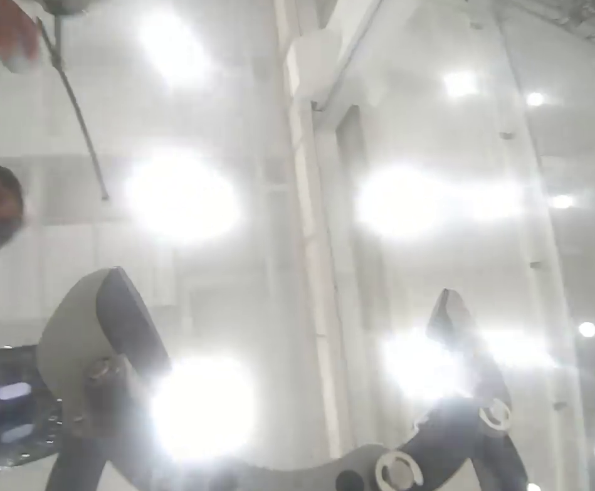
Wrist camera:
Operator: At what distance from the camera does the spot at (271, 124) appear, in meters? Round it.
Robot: 3.30 meters
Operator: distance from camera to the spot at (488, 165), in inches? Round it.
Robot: 120 inches
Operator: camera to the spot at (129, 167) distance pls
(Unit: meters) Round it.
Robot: 2.66 meters
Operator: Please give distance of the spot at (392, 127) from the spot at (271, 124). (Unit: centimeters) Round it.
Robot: 153 centimeters
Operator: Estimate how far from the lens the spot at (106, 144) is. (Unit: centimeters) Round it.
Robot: 264 centimeters
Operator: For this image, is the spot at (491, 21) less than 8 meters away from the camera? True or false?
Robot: true
